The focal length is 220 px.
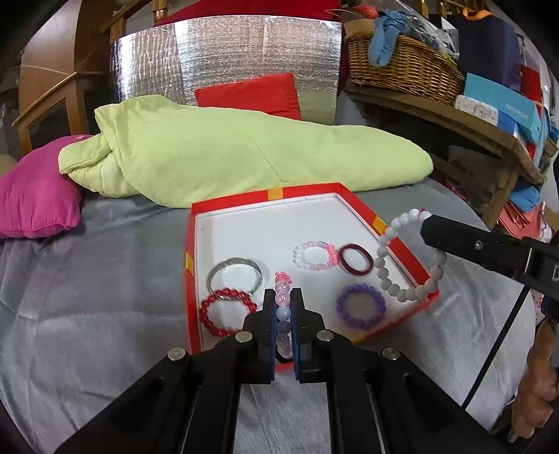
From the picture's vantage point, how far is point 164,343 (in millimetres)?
187

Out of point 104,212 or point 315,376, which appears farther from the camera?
point 104,212

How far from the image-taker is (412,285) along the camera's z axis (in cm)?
23.5

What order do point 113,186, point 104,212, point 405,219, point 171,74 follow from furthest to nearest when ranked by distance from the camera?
point 171,74 > point 104,212 > point 113,186 > point 405,219

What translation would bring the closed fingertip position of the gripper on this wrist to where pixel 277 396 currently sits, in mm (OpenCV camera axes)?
(-1, 103, 22)

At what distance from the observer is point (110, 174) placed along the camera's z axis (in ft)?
0.96

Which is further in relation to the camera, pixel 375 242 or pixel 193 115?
pixel 193 115

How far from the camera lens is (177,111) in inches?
13.41

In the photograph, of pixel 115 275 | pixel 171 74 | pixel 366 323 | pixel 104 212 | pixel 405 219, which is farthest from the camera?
pixel 171 74

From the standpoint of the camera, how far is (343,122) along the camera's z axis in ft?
3.11

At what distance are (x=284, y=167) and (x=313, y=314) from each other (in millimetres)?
325

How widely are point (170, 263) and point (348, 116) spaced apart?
107.5 centimetres

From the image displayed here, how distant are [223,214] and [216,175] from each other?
7.3 centimetres

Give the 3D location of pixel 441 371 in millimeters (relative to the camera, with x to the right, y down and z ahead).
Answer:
(176, 142, 148)

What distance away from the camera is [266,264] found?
0.27 metres

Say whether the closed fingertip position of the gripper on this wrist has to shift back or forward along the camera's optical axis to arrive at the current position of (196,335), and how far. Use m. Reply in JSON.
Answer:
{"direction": "forward", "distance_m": 0.054}

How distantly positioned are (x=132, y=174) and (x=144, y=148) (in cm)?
4.8

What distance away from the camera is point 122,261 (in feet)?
0.89

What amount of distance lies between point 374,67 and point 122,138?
0.77 m

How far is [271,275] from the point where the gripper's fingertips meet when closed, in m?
0.12

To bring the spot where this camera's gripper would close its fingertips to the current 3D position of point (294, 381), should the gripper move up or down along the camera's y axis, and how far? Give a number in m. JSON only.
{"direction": "down", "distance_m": 0.094}

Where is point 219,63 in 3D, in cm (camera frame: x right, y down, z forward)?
(-24.2, -72.2, 63.3)

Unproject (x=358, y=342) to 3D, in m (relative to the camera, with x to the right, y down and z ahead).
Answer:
(0.075, 0.096, 0.177)

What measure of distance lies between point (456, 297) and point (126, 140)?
0.59 metres

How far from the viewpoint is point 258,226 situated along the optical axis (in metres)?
0.32

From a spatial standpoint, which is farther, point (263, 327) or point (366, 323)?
point (366, 323)

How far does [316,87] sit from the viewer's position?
772 millimetres
